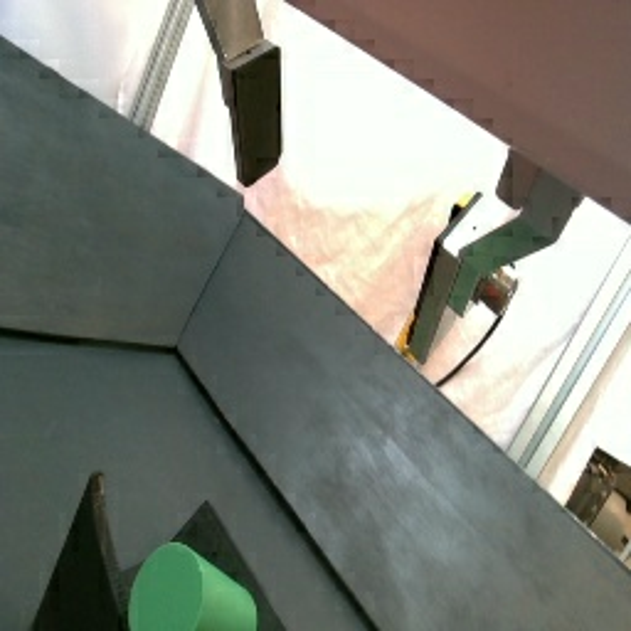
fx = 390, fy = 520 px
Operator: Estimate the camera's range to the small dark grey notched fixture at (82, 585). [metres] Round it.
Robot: I'd estimate 0.18m.
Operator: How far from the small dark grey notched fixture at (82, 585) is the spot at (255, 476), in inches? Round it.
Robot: That's roughly 9in.
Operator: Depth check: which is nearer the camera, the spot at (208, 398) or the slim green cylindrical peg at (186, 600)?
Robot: The slim green cylindrical peg at (186, 600), by the look of it.
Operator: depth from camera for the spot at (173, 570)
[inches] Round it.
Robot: I'd estimate 6in.
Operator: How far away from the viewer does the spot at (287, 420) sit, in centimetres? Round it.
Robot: That's 43cm.
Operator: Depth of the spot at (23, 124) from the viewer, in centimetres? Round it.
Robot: Close to 36cm.
